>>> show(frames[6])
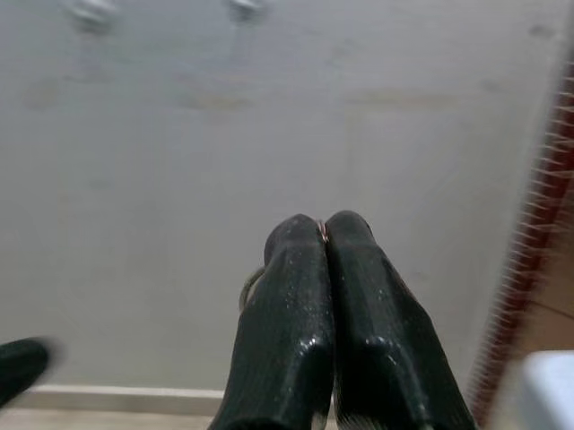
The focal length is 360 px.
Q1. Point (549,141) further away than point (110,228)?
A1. Nope.

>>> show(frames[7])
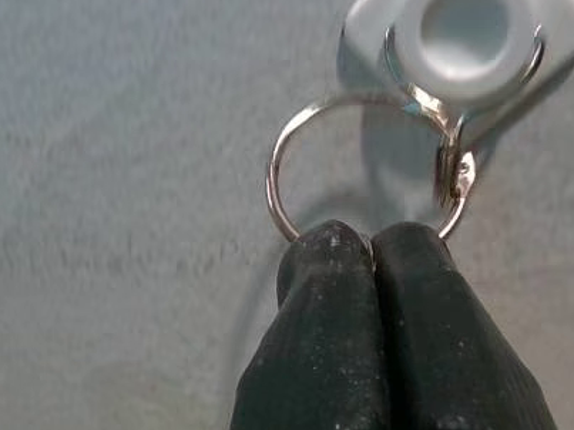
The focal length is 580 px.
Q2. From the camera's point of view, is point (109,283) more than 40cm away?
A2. Nope.

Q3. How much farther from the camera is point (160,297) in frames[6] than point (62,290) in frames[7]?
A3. 59.0cm.

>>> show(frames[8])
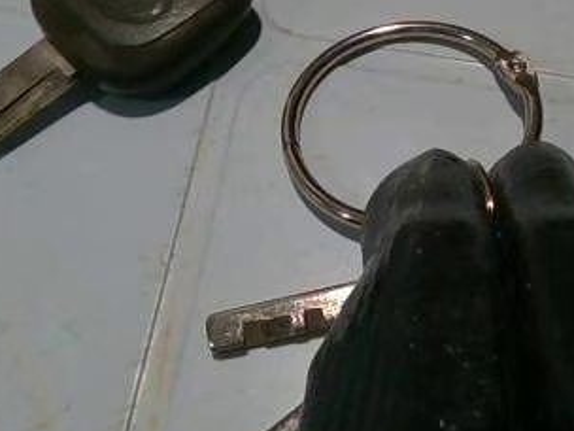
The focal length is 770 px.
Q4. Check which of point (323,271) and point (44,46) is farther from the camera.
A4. Point (44,46).

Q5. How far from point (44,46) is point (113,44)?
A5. About 1.4cm.

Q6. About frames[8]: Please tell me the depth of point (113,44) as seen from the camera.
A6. About 12.8cm.

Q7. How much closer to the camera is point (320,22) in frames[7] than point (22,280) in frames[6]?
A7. 66.8cm.

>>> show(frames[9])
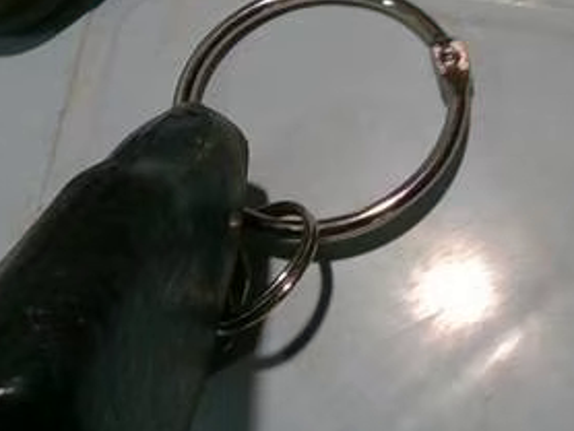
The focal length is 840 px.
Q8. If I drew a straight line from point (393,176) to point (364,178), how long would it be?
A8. About 0.4cm.

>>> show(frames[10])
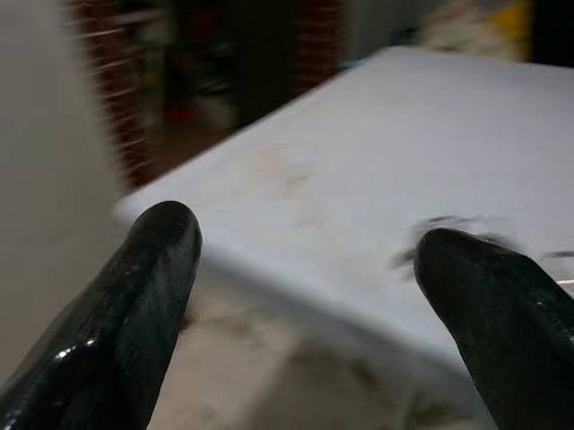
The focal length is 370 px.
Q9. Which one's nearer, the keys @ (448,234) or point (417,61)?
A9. The keys @ (448,234).

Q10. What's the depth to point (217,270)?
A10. About 27.3cm.

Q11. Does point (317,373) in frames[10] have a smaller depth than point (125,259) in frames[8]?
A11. Nope.

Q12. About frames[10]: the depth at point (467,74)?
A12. About 82.9cm.

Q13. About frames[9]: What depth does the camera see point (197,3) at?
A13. About 12.9cm.

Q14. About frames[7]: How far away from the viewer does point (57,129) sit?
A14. About 16.8cm.

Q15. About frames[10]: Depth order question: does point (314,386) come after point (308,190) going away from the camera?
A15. Yep.

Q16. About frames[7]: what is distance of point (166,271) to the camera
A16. About 17.7cm.

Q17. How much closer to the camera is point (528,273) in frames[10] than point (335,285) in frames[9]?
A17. 4.0cm.

